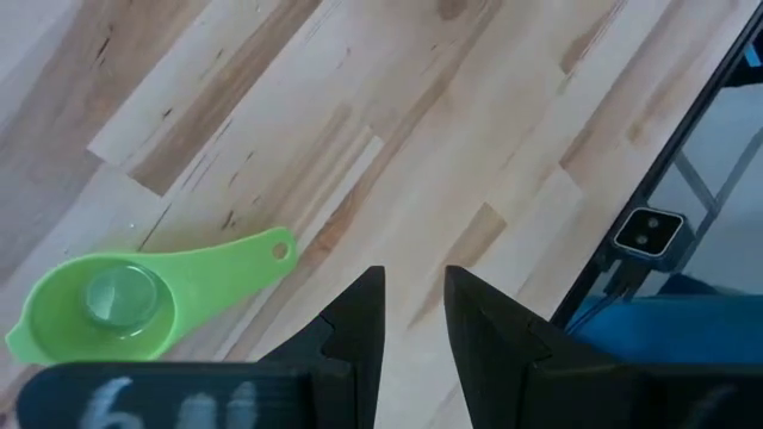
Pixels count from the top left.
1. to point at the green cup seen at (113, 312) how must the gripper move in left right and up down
Approximately 16.5 cm left and 7.0 cm down.
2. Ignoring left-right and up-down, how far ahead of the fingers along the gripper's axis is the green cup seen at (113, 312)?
Close to 9.0 cm.
